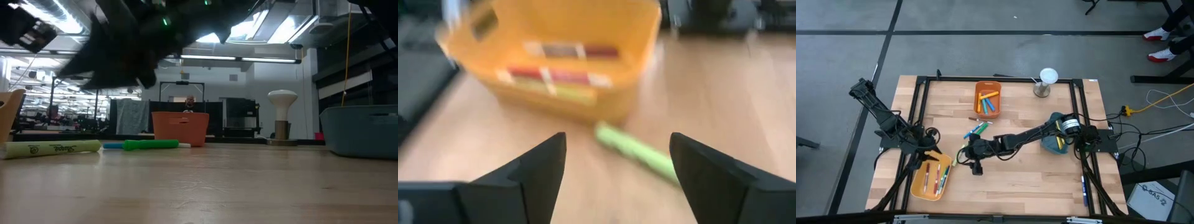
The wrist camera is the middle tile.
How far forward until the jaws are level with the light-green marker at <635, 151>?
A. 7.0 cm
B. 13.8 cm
A
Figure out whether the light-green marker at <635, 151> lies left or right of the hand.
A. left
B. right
B
